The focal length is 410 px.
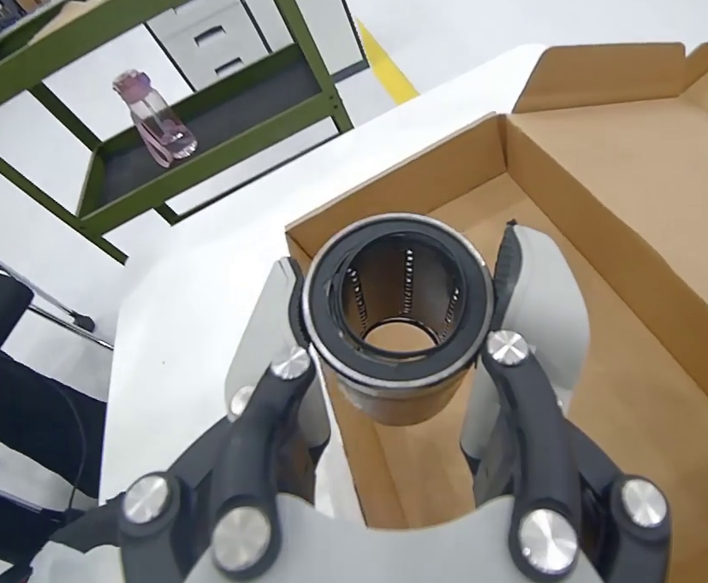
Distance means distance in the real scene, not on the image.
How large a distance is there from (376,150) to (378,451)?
12.50 inches

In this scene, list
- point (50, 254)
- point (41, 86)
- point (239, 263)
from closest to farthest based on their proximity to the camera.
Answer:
1. point (239, 263)
2. point (41, 86)
3. point (50, 254)

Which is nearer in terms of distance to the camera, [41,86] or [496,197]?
[496,197]

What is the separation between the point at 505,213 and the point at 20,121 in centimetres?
403.4

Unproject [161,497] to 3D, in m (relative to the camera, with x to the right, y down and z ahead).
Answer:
(-0.032, 0.035, 0.075)

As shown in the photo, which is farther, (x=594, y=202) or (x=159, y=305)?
(x=159, y=305)

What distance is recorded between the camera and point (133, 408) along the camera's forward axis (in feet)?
1.388

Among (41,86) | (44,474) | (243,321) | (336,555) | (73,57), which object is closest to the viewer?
(336,555)

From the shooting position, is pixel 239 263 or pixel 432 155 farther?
pixel 239 263

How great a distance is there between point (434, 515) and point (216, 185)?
1535mm

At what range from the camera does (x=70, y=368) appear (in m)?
1.482

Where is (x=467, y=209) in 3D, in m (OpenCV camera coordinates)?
(0.100, -0.072, 0.354)

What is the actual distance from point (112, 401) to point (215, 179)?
4.242 ft

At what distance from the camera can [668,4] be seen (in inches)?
46.42

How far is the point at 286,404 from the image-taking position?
0.084m

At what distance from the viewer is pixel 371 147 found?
18.10 inches

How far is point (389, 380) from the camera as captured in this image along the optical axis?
0.098 meters

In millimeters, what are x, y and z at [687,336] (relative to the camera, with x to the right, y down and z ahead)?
(188, 27, 206)

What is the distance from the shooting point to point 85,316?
1536mm

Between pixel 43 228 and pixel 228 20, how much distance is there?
1354 mm

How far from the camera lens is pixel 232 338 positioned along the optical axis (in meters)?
0.412

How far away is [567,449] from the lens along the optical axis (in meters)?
0.068

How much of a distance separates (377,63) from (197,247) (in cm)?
154.6
